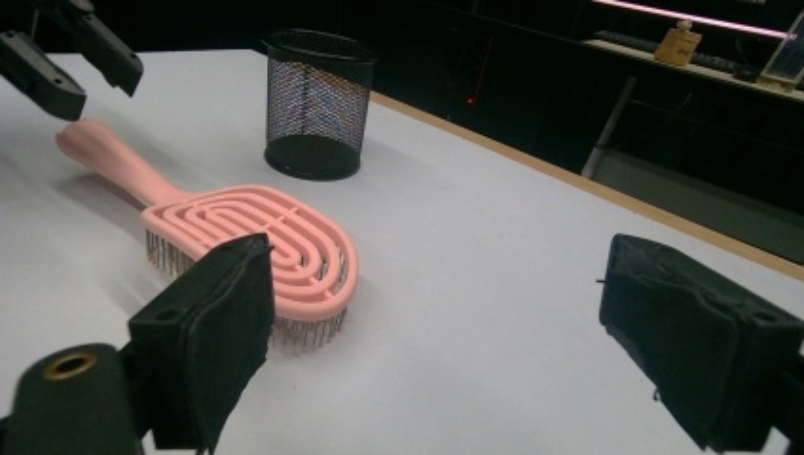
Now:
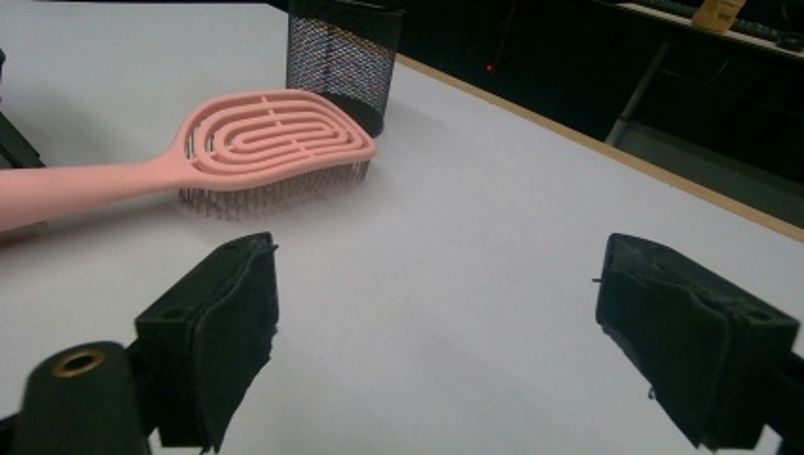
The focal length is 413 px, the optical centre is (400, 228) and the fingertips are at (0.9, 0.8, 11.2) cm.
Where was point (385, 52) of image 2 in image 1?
[361, 92]
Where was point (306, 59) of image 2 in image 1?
[285, 101]
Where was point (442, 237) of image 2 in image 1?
[414, 269]
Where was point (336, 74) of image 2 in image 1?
[313, 115]
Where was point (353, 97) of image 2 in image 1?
[330, 136]
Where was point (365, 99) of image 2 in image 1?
[341, 138]
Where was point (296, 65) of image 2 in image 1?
[276, 106]
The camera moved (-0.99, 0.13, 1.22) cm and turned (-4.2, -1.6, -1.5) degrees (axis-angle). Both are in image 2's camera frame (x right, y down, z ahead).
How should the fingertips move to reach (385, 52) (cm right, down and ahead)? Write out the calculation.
Same point in image 1: (361, 92)
Lens distortion: small, but there's too little parallax to triangulate reliably
Estimated depth ≈ 29.6 cm
Right of the camera = (x − centre x) × depth / focal length = (385 − 400) × 29.6 / 413 = -1.1 cm
Down from the camera = (y − centre y) × depth / focal length = (52 − 228) × 29.6 / 413 = -12.6 cm
Offset = (right, down, depth) − fingertips = (-1.1, -12.6, 29.6) − (0.9, 0.8, 11.2) = (-2.0, -13.4, 18.4) cm
Between the fingers? no
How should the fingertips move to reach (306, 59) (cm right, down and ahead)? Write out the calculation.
Same point in image 1: (285, 101)
Lens distortion: small
With the camera's turn undone = (285, 101) rotated by (4.2, 1.6, 1.5) degrees = (298, 65)
Parallax in x = 298 − 306 = -8 px, too small to triangulate
Estimated depth ≈ 28.8 cm
Right of the camera = (x − centre x) × depth / focal length = (306 − 400) × 28.8 / 413 = -6.6 cm
Down from the camera = (y − centre y) × depth / focal length = (59 − 228) × 28.8 / 413 = -11.8 cm
Offset = (right, down, depth) − fingertips = (-6.6, -11.8, 28.8) − (0.9, 0.8, 11.2) = (-7.5, -12.6, 17.6) cm
Between the fingers? no
